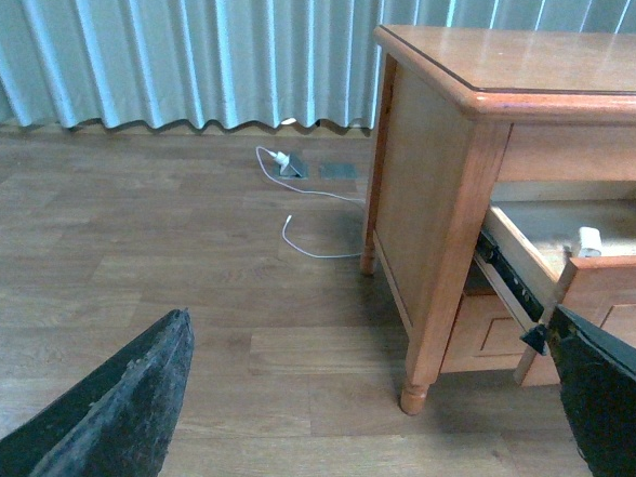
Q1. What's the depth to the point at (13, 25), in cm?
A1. Approximately 147.8 centimeters.

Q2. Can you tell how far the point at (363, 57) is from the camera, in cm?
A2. Approximately 163.0 centimeters.

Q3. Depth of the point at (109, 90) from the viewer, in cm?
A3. Approximately 162.0 centimeters.

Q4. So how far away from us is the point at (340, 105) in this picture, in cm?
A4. Approximately 174.0 centimeters.

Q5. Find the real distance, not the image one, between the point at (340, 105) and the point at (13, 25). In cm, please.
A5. Approximately 117.9 centimeters.

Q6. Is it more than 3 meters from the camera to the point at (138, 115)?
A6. No.

